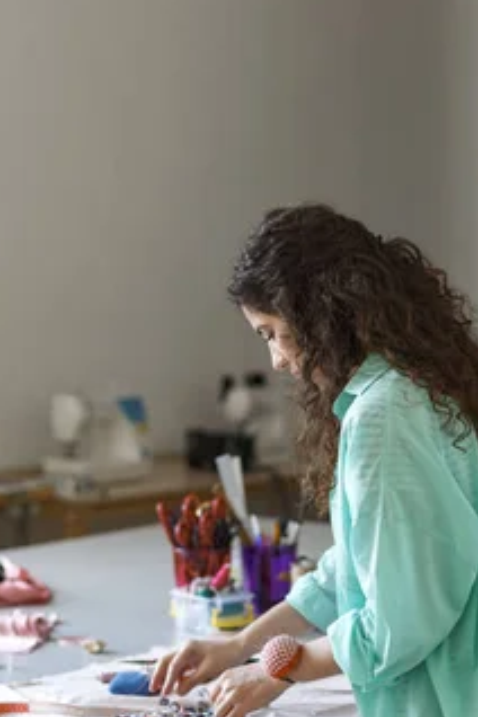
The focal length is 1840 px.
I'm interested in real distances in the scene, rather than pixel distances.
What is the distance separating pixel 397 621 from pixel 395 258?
481 millimetres

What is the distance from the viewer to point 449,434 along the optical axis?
2.32 m

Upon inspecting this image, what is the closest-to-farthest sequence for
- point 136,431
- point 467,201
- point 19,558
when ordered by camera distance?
point 19,558 < point 136,431 < point 467,201

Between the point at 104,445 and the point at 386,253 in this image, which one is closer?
the point at 386,253

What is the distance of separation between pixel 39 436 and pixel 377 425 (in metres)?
4.56

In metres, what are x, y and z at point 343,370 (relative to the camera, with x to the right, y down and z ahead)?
(0.14, 0.02, 2.38)

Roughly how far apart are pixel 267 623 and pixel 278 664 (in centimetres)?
26

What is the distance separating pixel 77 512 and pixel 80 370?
39.8 inches

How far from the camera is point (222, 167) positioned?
7583 millimetres

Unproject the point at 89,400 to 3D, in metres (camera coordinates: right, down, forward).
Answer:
(-0.52, 0.14, 6.41)

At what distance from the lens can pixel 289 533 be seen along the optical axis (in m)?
3.60

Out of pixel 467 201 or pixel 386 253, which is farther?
pixel 467 201

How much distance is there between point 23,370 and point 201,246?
113 centimetres

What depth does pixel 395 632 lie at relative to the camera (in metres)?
2.25

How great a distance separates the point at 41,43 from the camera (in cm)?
674

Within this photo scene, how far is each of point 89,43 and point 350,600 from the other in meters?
4.84

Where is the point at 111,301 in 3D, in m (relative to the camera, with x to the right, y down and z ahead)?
(-0.49, -0.22, 7.09)

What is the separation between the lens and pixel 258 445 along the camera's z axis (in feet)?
22.8

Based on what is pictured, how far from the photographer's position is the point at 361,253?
2.38 meters

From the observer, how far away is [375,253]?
2387 millimetres

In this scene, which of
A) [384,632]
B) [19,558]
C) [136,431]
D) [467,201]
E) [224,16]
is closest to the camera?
[384,632]

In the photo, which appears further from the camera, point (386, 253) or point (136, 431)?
point (136, 431)

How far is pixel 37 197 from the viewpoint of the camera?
6747 mm
